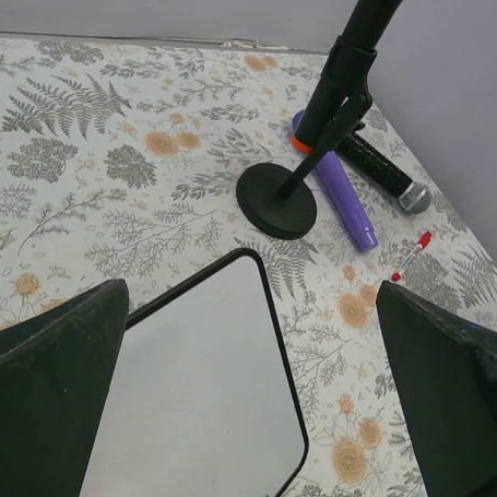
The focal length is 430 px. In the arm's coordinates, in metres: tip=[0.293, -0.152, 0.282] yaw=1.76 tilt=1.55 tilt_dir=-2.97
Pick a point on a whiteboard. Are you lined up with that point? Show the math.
Whiteboard: pixel (201, 421)
Where the gripper would land if lowered vertically: (145, 402)
Error right in the picture ~ 0.045 m
Error up in the picture ~ 0.002 m
Picture right, in the arm's axes = (cos(yaw), sin(yaw)) = (cos(1.76), sin(1.76)) = (-0.188, 0.982)
Picture up, in the arm's axes = (-sin(yaw), cos(yaw)) = (-0.982, -0.188)
Move = error right * picture right + error up * picture up = 0.045 * (-0.188, 0.982) + 0.002 * (-0.982, -0.188) = (-0.010, 0.044) m
Goal = tip + move = (0.293, -0.152) + (-0.010, 0.044) = (0.283, -0.108) m
Length of the move = sqrt((-0.010)**2 + 0.044**2) = 0.045 m
Lined up (within 0.02 m)? 0.045 >= 0.02, so no
